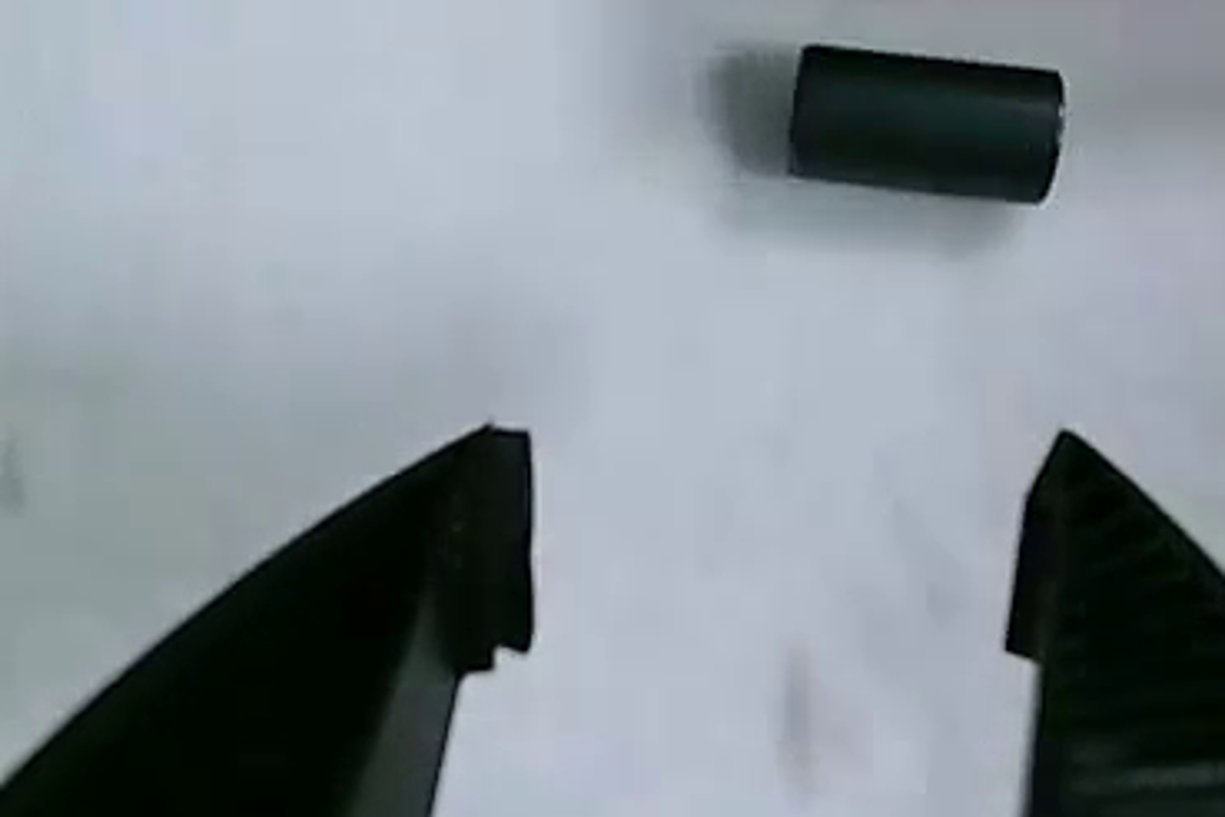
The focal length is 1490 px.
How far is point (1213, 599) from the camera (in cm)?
10.9
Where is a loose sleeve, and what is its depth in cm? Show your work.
Pixel: (924, 121)
Endpoints: (790, 111), (1060, 140)
Size in pixels = sqrt((1060 - 790)^2 + (140 - 111)^2) = 272 px
Real size ≈ 3.5 cm
Depth = focal length * real size / size in pixels = 1490 * 3.5 / 272 = 19.2 cm
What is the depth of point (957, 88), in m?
0.20
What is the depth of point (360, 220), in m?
0.21
